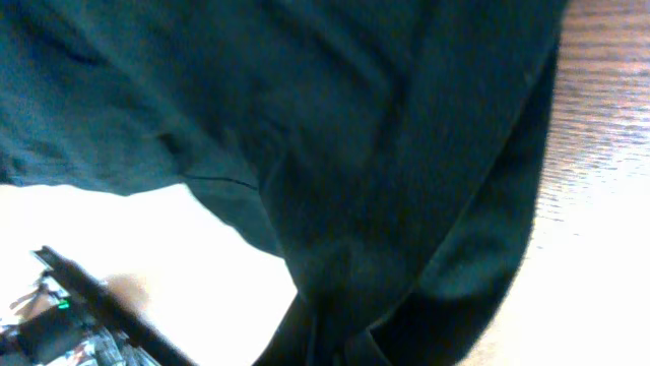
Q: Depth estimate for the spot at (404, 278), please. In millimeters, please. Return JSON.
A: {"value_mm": 115}
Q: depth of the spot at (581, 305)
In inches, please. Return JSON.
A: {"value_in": 4}
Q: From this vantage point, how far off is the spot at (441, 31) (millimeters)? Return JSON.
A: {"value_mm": 86}
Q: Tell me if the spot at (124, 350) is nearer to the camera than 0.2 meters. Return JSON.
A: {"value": false}
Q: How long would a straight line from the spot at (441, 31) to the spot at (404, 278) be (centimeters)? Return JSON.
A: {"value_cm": 8}
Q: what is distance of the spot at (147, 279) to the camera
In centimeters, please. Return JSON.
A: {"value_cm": 31}
